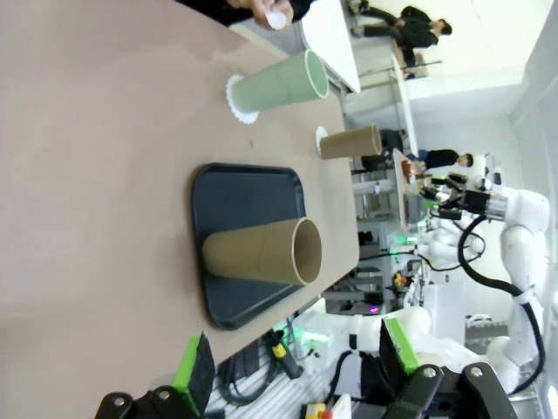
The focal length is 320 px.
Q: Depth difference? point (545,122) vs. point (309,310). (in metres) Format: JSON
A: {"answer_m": 1.71}
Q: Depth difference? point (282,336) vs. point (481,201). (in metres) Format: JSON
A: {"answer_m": 0.18}
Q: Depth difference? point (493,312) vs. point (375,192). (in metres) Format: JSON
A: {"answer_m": 1.44}
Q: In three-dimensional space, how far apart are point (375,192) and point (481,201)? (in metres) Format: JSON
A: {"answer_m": 1.73}
